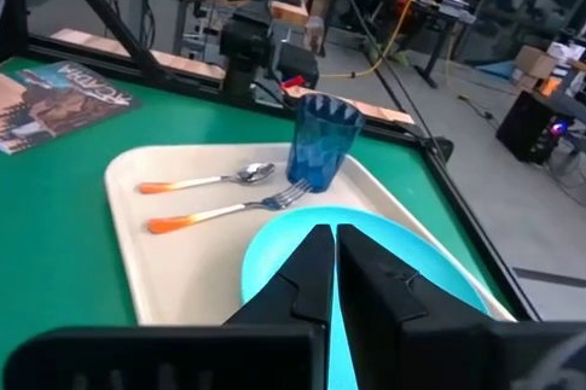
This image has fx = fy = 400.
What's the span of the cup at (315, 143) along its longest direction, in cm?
About 12.7 cm
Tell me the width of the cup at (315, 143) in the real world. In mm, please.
About 72 mm
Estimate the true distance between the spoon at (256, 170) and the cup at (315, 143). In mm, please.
About 88 mm
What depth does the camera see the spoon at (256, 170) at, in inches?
About 20.8 in
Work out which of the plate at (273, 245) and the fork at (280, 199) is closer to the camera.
The plate
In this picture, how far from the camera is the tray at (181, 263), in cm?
About 38.5 cm
